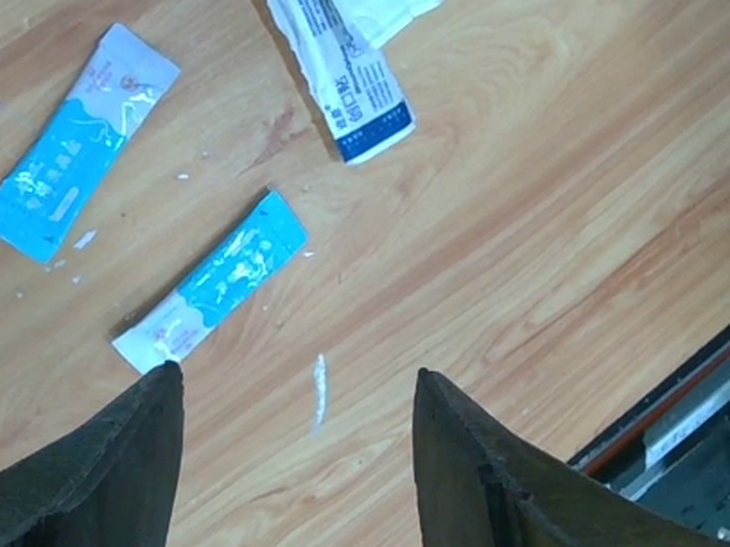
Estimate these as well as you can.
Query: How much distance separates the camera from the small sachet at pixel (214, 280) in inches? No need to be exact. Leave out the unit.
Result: 10
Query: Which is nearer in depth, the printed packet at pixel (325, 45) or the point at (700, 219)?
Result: printed packet at pixel (325, 45)
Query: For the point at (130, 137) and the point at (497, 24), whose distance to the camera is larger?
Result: point at (497, 24)
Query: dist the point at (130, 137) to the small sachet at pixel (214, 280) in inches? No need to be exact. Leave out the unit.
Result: 2
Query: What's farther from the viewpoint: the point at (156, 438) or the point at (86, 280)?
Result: point at (86, 280)
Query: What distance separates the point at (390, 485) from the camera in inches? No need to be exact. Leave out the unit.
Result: 13
